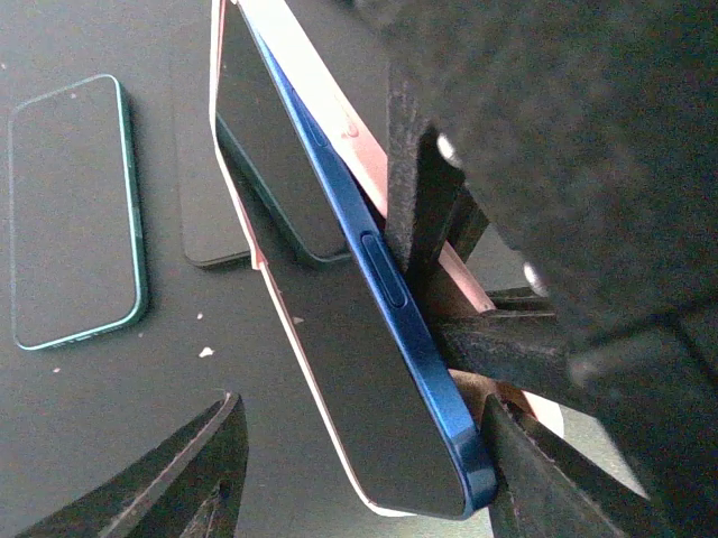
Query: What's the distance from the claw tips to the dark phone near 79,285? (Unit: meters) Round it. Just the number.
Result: 0.19
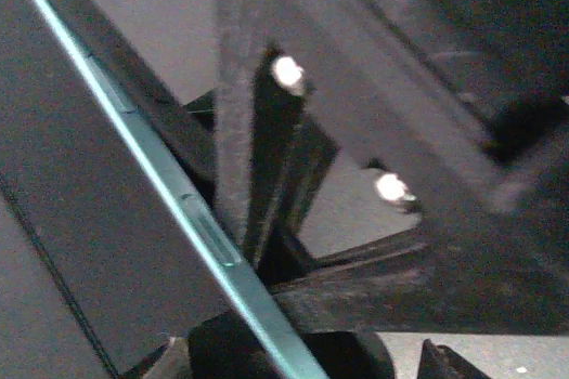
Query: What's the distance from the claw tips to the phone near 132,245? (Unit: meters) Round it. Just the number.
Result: 0.05
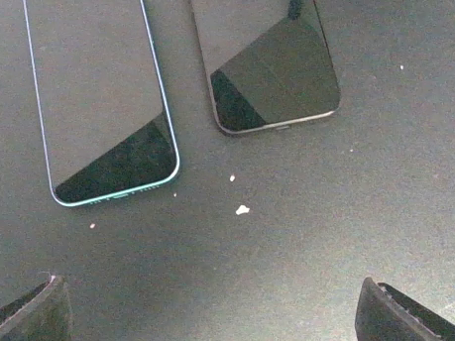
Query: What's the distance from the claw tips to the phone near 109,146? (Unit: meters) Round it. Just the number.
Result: 0.14
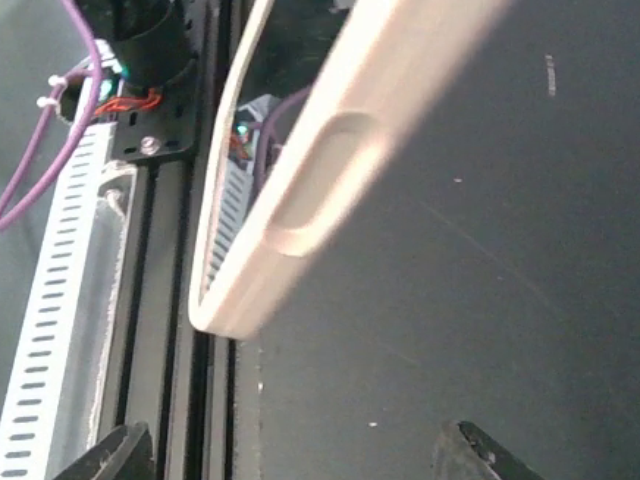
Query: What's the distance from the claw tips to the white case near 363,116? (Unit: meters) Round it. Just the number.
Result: 0.06
